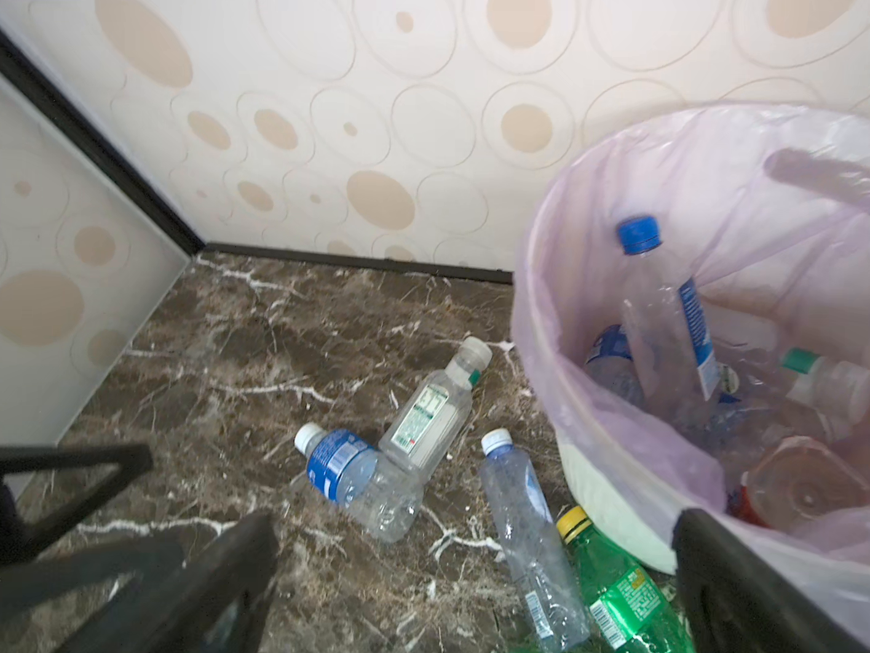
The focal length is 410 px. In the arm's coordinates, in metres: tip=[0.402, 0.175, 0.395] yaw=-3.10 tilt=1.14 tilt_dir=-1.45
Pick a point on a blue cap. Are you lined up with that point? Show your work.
Blue cap: pixel (640, 236)
Where the gripper would land if lowered straight down: (540, 613)
Error right in the image: about 0.114 m
Error up in the image: about 0.222 m
Image right, in the arm's axes = (cos(yaw), sin(yaw)) = (cos(-3.10), sin(-3.10)) = (-0.999, -0.042)
Image up, in the arm's axes = (-sin(yaw), cos(yaw)) = (0.042, -0.999)
Move = error right * image right + error up * image up = 0.114 * (-0.999, -0.042) + 0.222 * (0.042, -0.999) = (-0.105, -0.227) m
New position = tip + move = (0.402, 0.175) + (-0.105, -0.227) = (0.297, -0.052) m
Distance to move = sqrt((-0.105)^2 + (-0.227)^2) = 0.250 m
Lined up (within 0.02 m)? 0.250 >= 0.02, so no
